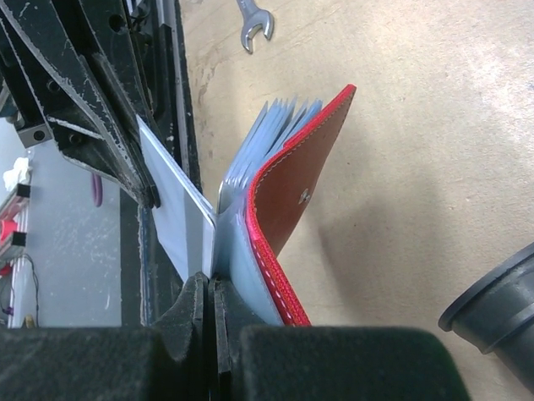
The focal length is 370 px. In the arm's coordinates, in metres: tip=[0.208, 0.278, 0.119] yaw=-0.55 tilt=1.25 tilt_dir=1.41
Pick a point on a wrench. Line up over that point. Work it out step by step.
Wrench: pixel (257, 16)
Spot straight below the gripper: (350, 303)
Offset right in the image ≈ -0.048 m
Offset up in the image ≈ 0.249 m
Image right, in the arm's axes = (cos(yaw), sin(yaw)) = (cos(-0.55), sin(-0.55)) = (0.853, -0.523)
Image up, in the arm's axes = (-sin(yaw), cos(yaw)) = (0.523, 0.853)
Move = offset right · image right + offset up · image up = -0.048 · (0.853, -0.523) + 0.249 · (0.523, 0.853) = (0.089, 0.238) m
Target = tip + move = (0.208, 0.278) + (0.089, 0.238) = (0.297, 0.516) m
Distance to move = √(0.089² + 0.238²) = 0.254 m
Already lined up (within 0.02 m)? 0.254 ≥ 0.02, so no
